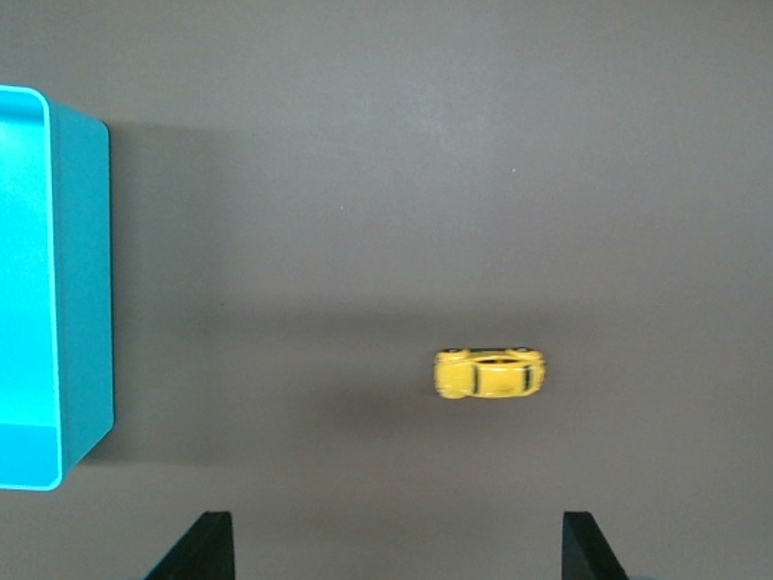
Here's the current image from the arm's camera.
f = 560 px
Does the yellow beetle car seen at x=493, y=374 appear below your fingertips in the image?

No.

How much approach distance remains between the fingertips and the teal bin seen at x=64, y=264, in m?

0.283 metres.

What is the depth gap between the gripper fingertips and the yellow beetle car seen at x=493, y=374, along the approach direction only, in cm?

34.6 centimetres.

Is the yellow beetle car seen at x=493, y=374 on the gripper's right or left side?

Right.

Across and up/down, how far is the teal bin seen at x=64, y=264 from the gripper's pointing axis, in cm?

Left: 28.5 centimetres; up: 7.4 centimetres.

